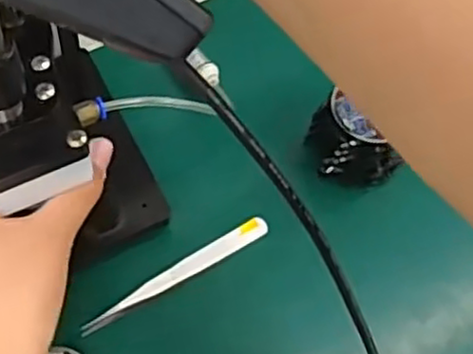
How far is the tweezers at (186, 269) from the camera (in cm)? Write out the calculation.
Opposite edges: (81, 333), (266, 222)
Real size across the view ≈ 11.7 cm
Apparent size = √((266 − 81)² + (333 − 222)²) = 216 px
Focal length ≈ 700 px
Distance = focal length × real size / apparent size = 700 × 11.7 / 216 = 37.9 cm
